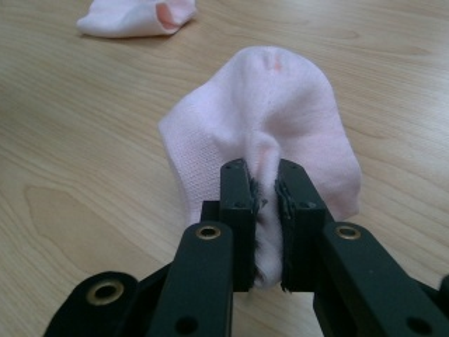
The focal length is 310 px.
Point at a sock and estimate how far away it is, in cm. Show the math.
Pixel: (118, 17)
Endpoints: (80, 18), (190, 18)
Size in pixels = 190 - 80 = 110 px
True size: about 9.3 cm
Depth = focal length * true size / size in pixels = 310 * 9.3 / 110 = 26.2 cm
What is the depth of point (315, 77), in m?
0.107
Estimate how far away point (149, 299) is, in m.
0.063
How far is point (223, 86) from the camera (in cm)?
11.6
